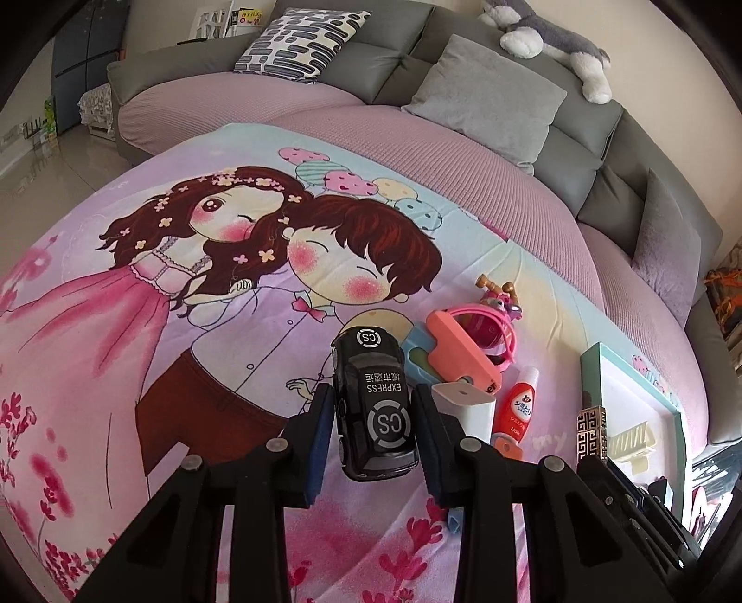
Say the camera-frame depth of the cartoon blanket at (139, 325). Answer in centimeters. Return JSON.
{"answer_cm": 14.8}
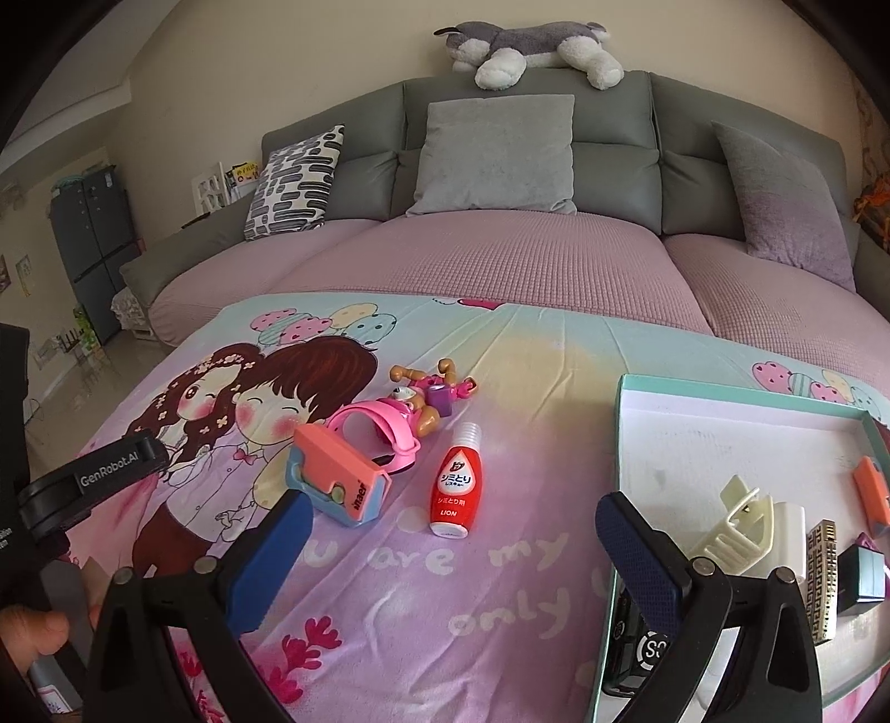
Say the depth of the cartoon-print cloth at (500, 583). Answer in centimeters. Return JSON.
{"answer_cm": 15.6}
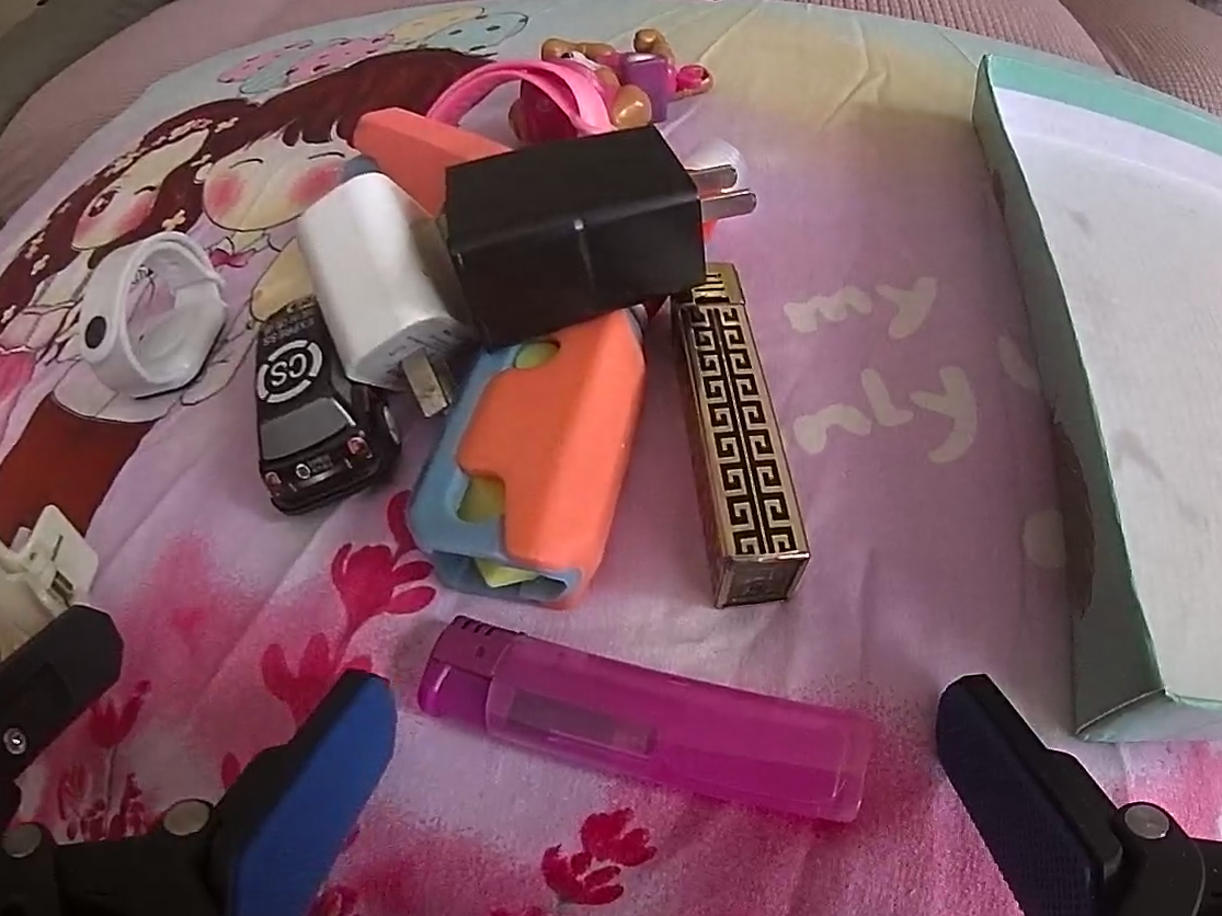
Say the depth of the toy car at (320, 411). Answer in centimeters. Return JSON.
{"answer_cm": 13.0}
